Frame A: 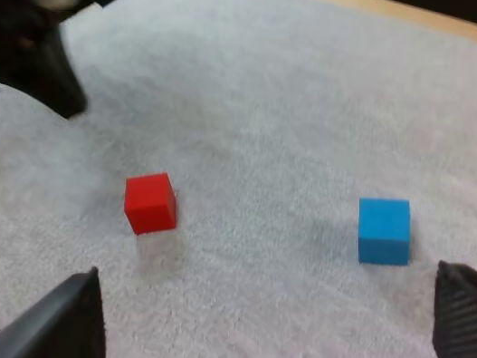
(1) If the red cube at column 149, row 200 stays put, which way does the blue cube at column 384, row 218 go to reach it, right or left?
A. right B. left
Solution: B.
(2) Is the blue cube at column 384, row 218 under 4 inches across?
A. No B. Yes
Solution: B.
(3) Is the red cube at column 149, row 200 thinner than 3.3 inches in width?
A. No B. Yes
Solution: B.
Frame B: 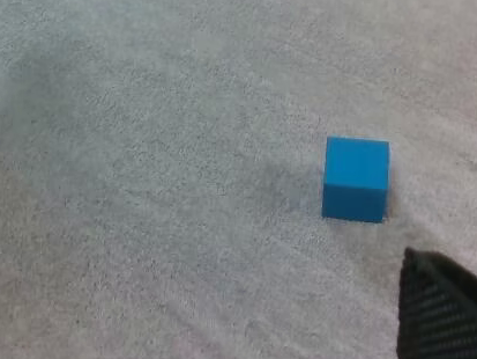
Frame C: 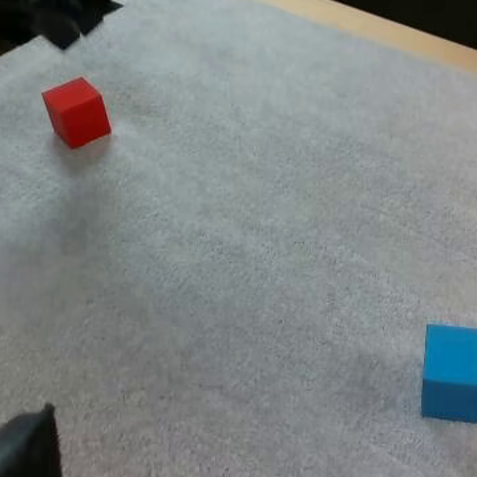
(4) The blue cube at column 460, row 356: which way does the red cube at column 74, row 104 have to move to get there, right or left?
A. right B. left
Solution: A.
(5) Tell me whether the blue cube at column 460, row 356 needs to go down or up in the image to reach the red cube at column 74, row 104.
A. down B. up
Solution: B.
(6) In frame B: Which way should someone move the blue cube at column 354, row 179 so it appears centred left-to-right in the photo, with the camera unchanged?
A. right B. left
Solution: B.
